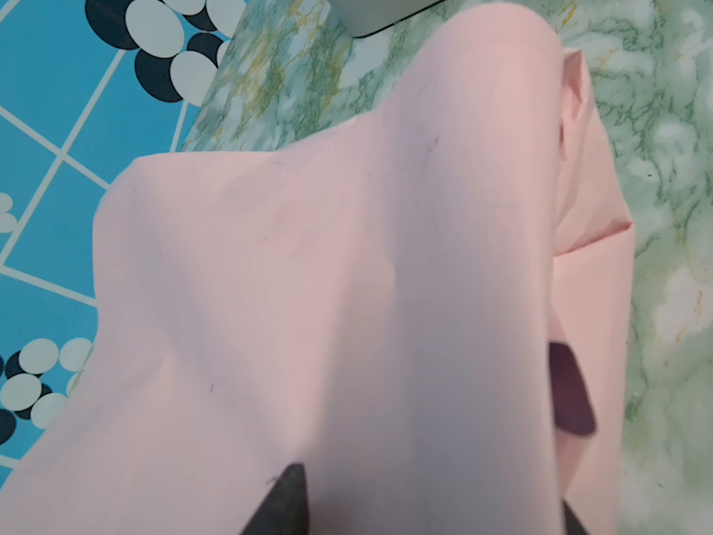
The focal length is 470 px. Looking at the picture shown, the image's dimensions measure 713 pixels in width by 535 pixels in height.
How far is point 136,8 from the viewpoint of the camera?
0.465 metres

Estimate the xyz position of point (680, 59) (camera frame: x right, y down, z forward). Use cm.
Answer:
(12.2, -7.3, 16.0)

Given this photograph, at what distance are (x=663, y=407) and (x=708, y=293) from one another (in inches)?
1.34

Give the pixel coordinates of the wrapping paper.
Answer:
(364,303)

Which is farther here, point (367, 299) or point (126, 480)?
point (126, 480)

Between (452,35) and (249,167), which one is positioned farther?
(249,167)

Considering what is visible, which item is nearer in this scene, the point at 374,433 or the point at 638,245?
the point at 374,433

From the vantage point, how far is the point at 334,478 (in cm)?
9.7

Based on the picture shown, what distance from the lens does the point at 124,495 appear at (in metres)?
0.139

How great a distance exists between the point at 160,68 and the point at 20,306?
238 millimetres

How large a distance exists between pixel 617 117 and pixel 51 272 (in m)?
0.425

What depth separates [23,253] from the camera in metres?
0.399

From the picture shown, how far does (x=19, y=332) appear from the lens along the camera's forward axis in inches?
15.64

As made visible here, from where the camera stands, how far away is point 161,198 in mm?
178

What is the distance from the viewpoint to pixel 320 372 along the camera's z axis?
0.113m

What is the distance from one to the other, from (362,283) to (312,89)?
9.98 inches

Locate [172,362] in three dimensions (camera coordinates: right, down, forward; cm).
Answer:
(-5.4, 2.6, 15.1)

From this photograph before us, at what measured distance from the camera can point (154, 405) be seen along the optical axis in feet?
0.488
